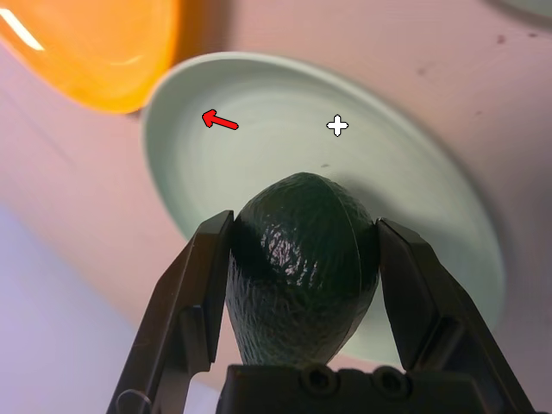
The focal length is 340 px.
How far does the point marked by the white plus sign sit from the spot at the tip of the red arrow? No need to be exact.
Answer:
3 in
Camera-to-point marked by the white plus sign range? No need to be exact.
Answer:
Close to 5 in.
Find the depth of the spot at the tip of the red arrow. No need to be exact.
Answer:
The depth is 7 in.
